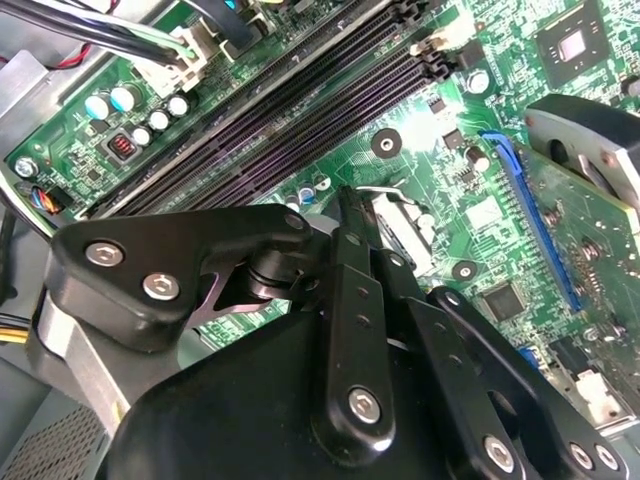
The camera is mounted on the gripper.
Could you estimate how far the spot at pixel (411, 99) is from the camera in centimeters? 14.7
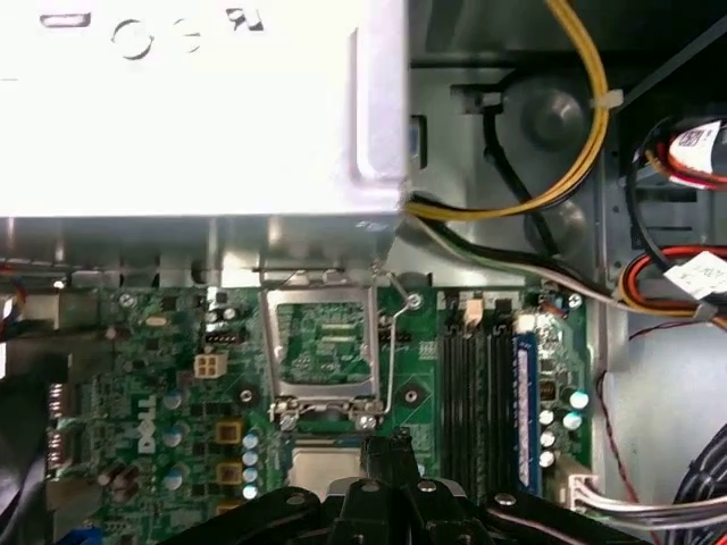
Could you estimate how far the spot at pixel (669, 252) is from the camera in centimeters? 16.4
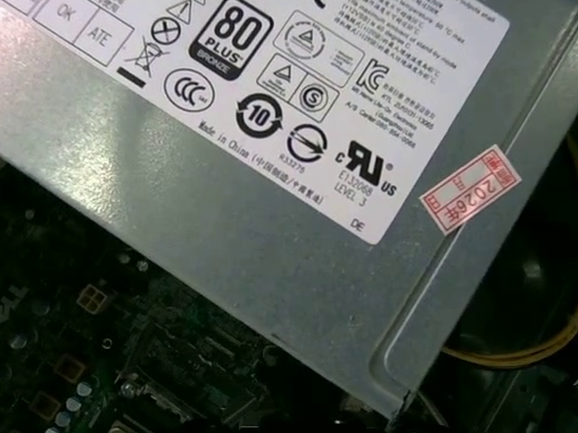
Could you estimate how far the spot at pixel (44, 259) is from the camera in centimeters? 19.9
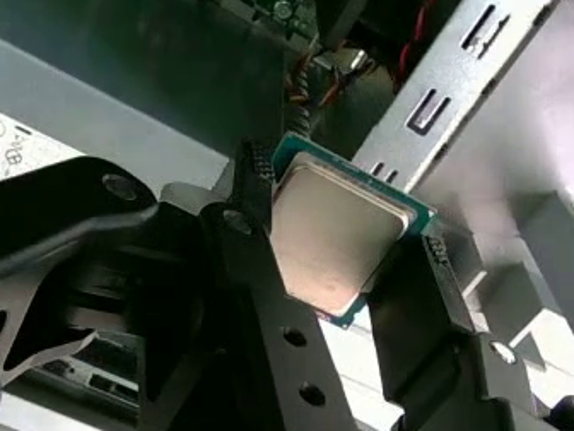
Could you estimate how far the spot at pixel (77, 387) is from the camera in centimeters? 21.5
